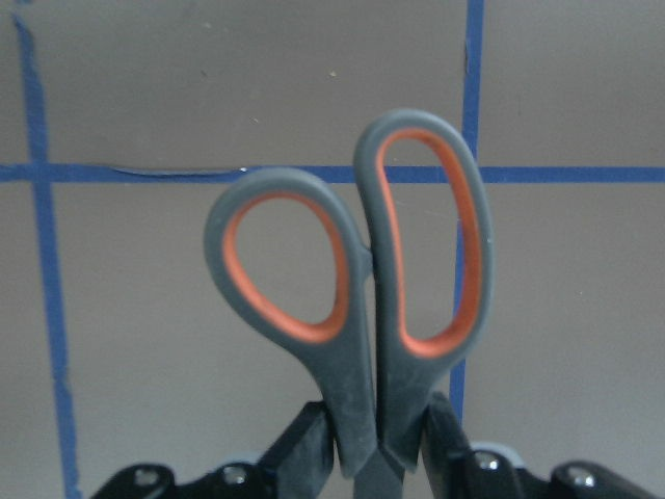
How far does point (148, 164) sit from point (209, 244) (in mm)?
153

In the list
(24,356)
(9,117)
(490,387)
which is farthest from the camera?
(490,387)

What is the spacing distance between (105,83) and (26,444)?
0.209 meters

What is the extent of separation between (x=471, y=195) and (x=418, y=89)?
0.097 metres

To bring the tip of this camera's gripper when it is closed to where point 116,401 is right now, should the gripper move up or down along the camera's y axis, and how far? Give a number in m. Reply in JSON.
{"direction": "down", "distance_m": 0.030}

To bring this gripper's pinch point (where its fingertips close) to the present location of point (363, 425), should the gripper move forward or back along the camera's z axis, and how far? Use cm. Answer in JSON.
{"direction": "back", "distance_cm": 2.2}

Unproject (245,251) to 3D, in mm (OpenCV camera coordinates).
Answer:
(-51, 0, 277)

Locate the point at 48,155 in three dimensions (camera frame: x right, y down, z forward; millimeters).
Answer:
(-151, -51, 254)

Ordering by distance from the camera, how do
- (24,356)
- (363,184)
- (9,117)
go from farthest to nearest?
(24,356) > (9,117) > (363,184)

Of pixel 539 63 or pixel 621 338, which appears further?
pixel 621 338

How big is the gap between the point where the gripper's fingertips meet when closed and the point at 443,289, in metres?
0.153

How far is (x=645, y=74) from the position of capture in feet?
0.967

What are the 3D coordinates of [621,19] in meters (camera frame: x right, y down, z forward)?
(0.172, -0.139, 0.287)

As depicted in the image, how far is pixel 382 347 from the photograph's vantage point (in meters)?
0.137

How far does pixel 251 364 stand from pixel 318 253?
78 mm

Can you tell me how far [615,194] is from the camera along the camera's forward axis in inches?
12.01

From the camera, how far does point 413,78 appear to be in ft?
0.902

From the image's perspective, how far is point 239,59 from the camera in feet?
0.852

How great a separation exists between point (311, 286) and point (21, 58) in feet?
0.632

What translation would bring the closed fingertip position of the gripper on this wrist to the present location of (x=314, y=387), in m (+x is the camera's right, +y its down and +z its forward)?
(-0.024, 0.026, 0.137)

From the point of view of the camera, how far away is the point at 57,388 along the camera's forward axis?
0.275 m

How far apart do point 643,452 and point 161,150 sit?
381mm

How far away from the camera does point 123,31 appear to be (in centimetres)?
24.9

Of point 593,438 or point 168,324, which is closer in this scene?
point 168,324

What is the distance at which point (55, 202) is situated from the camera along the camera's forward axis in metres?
0.258

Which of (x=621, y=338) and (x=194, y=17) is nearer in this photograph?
(x=194, y=17)

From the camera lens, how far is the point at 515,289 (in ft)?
1.005
